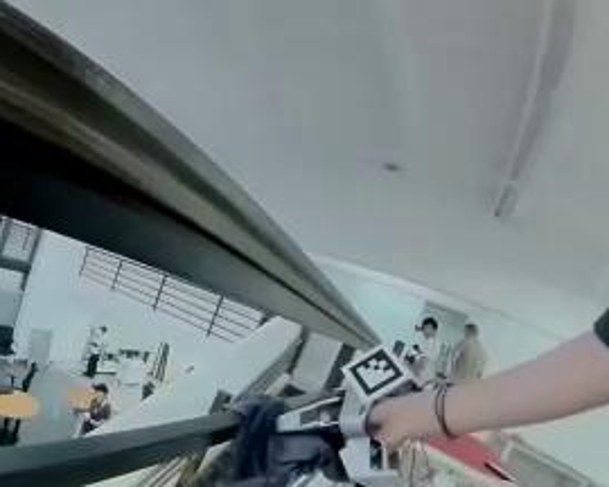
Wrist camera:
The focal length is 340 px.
Let me know the depth of the point at (77, 264). Use cm.
679.9
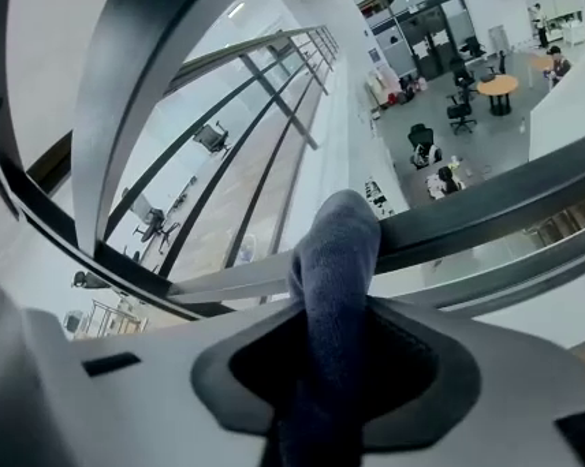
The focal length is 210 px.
Let me know the depth of the point at (335, 182). Use cm.
113.1
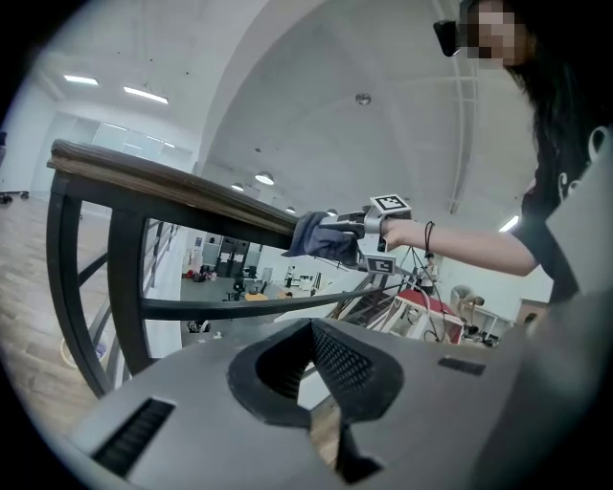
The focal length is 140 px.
Let me know the depth of the point at (344, 235). Use cm.
30.6
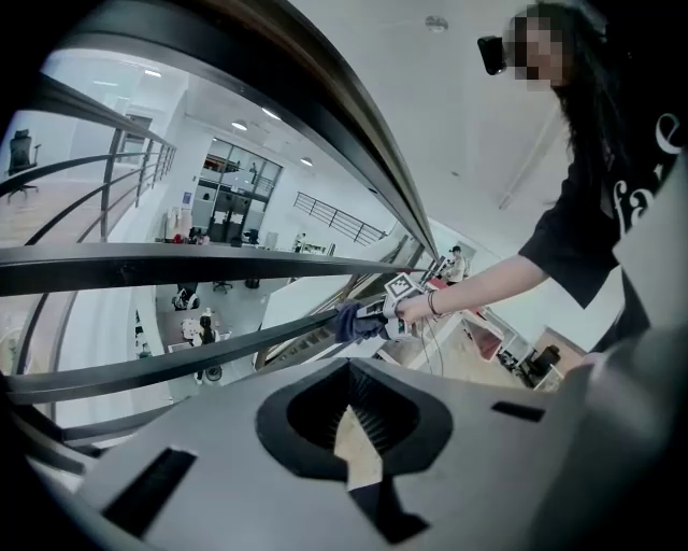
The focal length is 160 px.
Let me know the depth of the point at (461, 294). Use cm.
30.6
